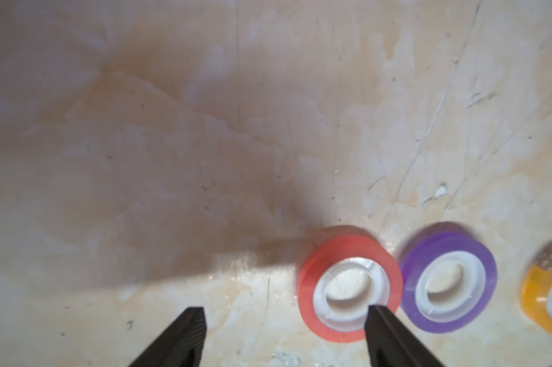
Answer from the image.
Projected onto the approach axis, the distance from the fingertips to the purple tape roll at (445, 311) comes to 2.5 cm.
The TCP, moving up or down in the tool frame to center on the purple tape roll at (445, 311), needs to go 3.0 cm down.
